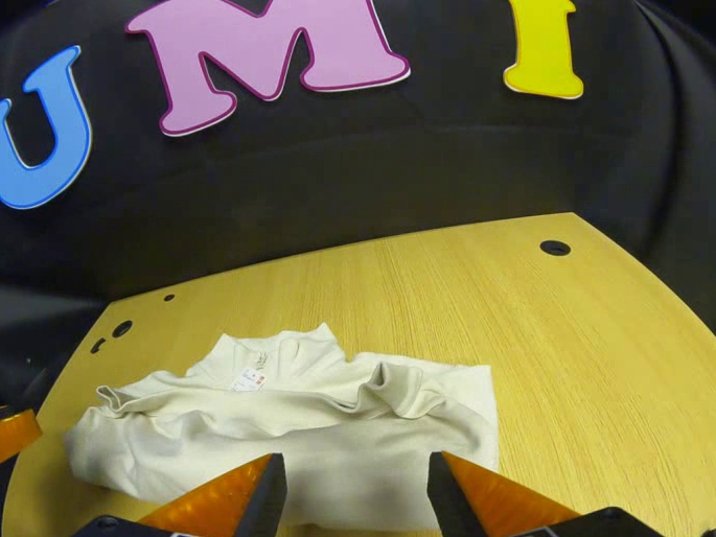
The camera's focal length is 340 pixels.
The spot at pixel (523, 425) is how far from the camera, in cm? about 26.4 centimeters
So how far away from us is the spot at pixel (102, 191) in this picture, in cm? about 47.3 centimeters
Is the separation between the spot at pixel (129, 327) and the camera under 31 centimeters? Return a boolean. false
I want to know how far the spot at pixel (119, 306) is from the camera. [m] about 0.669 meters
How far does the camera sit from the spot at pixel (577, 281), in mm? about 442 millimeters
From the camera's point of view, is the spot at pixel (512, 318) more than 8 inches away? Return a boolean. true
